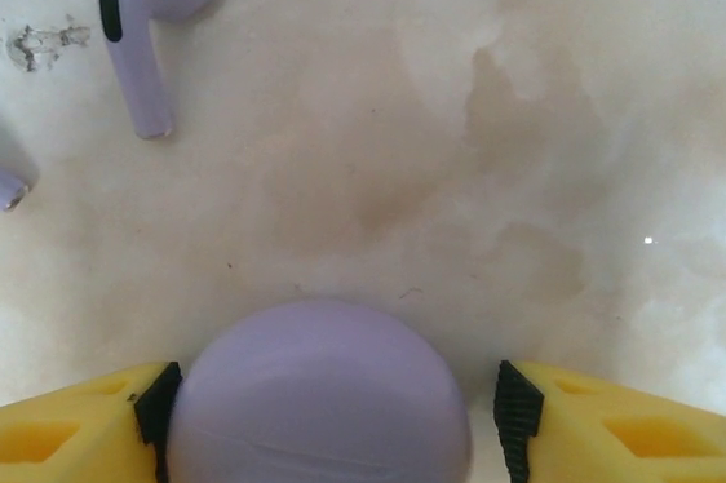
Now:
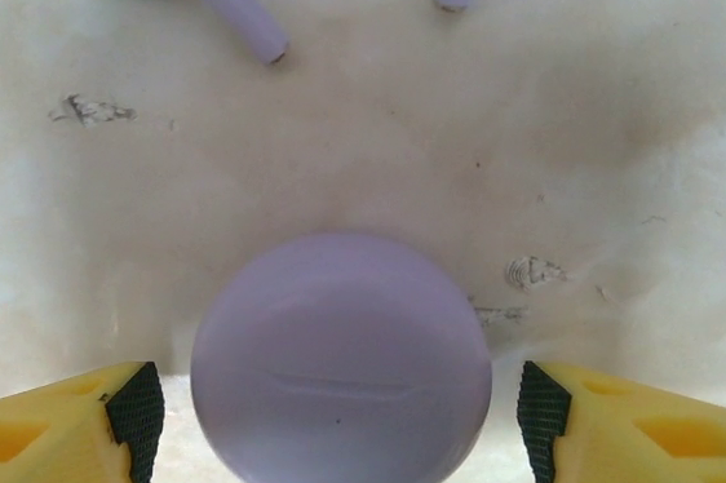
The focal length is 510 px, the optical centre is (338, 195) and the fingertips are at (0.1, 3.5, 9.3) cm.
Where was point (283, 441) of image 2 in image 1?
out of view
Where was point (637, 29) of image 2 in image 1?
[339, 120]
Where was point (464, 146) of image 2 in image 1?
[213, 250]
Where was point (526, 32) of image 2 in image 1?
[238, 142]
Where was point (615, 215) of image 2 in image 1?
[373, 293]
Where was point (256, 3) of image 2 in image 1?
out of view
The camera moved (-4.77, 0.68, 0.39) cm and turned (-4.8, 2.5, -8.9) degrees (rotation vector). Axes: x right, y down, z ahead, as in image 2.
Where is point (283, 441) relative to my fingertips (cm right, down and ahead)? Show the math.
In image 1: out of view, so can't triangulate
Depth ≈ 8.1 cm
Right of the camera = (x - centre x) × depth / focal length = (283 - 338) × 8.1 / 510 = -0.9 cm
Down from the camera = (y - centre y) × depth / focal length = (441 - 195) × 8.1 / 510 = 3.9 cm
From the fingertips = (right, down, depth) - fingertips = (-0.9, 3.9, 8.1) - (0.1, 3.5, 9.3) = (-1.0, 0.4, -1.2) cm
Between the fingers? yes
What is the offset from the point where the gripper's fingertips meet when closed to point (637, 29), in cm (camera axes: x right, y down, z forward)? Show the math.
In image 1: (339, 120)
Lens distortion: small
Without the rotation = (339, 120) rotated by (4.8, -2.5, 8.9) degrees = (332, 75)
Disparity in x = 332 - 637 = -305 px
Pixels from centre = 332 - 338 = -6 px
Depth = (focal length × move right - pixels from centre × move ahead) / disparity = (510 × (-4.77) - (-6) × 0.39) / (-305) = (-2432.7 - (-2.34)) / (-305) = -2430.36 / (-305) = 8.0 cm
Right of the camera = (x - centre x) × depth / focal length = (637 - 338) × 8.0 / 510 = 4.7 cm
Down from the camera = (y - centre y) × depth / focal length = (29 - 195) × 8.0 / 510 = -2.6 cm
From the fingertips = (right, down, depth) - fingertips = (4.7, -2.6, 8.0) - (0.1, 3.5, 9.3) = (4.6, -6.1, -1.3) cm
Between the fingers? no
